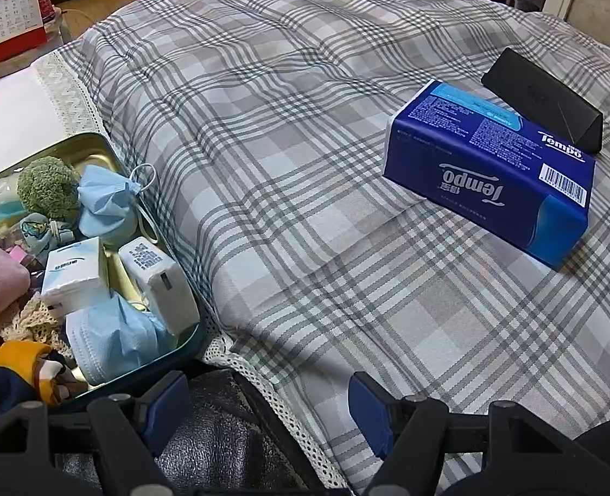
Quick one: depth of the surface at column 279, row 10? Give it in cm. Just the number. 51.9
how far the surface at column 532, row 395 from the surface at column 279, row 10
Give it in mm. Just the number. 561
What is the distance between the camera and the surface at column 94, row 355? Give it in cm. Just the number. 23.9
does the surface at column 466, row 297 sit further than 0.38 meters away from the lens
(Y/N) N
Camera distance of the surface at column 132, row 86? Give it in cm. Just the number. 42.9
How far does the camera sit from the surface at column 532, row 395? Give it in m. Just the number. 0.213
